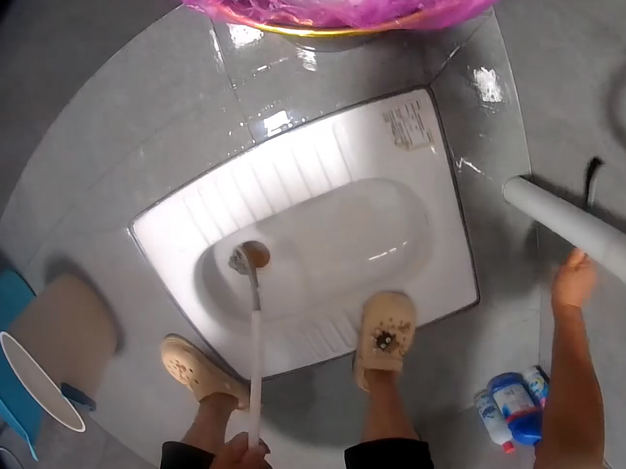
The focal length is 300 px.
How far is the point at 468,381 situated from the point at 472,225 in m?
0.445

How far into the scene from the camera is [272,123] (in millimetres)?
414

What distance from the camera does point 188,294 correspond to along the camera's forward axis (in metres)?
0.536

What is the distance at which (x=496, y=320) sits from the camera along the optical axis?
54.0 centimetres

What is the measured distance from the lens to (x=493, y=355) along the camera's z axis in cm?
57.9

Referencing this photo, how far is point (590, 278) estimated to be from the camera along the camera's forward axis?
0.287m

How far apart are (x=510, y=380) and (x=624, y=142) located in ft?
2.251

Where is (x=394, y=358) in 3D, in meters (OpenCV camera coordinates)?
(0.141, 0.232, 0.504)

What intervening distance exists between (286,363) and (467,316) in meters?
0.407

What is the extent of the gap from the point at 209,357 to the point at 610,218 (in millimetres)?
752

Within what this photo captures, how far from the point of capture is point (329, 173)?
1.469 ft

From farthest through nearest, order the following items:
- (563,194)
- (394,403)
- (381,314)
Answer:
(381,314) > (394,403) > (563,194)

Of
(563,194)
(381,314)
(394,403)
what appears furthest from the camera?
(381,314)

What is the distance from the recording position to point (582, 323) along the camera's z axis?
0.867 feet

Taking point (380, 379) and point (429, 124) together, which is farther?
point (380, 379)

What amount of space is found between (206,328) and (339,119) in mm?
475

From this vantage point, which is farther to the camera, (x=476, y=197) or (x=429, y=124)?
(x=476, y=197)

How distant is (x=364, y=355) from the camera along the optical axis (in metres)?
0.520

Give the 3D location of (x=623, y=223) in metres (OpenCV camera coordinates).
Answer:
(0.361, -0.016, 0.209)

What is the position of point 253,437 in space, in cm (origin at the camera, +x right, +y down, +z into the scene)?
(-9.7, 25.2, 31.4)

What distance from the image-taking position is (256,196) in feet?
1.530

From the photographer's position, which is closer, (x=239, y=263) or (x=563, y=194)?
(x=563, y=194)

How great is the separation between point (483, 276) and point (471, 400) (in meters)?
0.430
